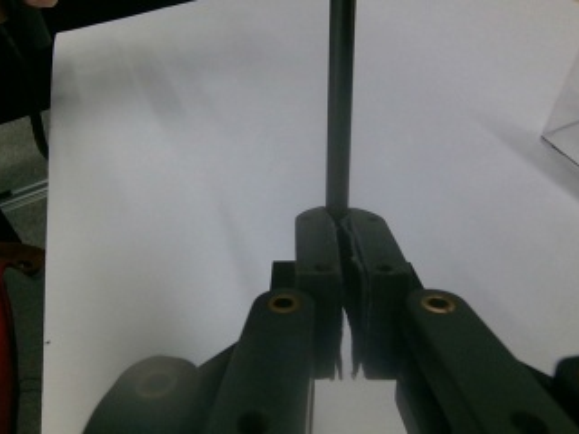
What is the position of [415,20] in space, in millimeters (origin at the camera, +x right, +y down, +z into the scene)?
(125, -194, 383)

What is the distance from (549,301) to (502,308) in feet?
0.08

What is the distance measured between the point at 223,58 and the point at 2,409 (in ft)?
1.05

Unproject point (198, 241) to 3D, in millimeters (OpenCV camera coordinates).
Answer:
(-55, 15, 240)

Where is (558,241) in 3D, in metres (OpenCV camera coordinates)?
(0.146, 0.013, 0.209)

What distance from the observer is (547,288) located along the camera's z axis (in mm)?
192

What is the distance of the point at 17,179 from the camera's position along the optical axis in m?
1.26

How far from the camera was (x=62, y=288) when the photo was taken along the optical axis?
0.23 meters

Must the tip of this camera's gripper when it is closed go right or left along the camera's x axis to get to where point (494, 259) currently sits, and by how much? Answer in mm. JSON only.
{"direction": "right", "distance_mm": 98}

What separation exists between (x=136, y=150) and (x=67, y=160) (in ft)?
0.18

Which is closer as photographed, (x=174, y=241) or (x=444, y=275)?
(x=444, y=275)

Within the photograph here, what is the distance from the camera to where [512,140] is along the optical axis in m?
0.26

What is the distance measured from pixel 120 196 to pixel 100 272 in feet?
0.20

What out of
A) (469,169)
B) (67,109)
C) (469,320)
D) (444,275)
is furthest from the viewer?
(67,109)

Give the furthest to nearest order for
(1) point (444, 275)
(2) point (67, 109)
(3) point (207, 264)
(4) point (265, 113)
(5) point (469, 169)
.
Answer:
(2) point (67, 109), (4) point (265, 113), (5) point (469, 169), (3) point (207, 264), (1) point (444, 275)

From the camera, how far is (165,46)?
0.41 metres

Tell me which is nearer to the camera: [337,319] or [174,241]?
[337,319]

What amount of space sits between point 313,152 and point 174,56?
211 millimetres

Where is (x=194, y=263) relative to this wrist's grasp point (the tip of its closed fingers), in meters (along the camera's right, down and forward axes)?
(-0.067, 0.021, 0.118)

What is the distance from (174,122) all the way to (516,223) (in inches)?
10.19

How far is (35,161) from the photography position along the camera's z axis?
131.2 cm

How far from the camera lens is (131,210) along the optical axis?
26.4 centimetres

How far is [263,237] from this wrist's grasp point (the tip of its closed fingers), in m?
0.13

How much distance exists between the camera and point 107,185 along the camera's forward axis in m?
0.28

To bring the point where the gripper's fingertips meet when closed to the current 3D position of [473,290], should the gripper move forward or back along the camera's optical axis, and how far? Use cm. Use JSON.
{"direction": "forward", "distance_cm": 8.5}

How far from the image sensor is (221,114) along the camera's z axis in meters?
0.32

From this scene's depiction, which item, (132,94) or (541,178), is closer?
(541,178)
